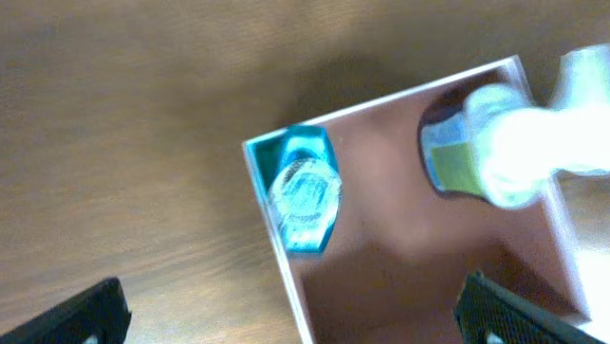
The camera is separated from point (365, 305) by 32.8 centimeters.
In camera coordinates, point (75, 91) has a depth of 33.1 centimeters.
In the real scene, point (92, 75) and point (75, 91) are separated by 2.3 centimeters, point to point.
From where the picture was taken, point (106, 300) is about 8.4 centimeters away.
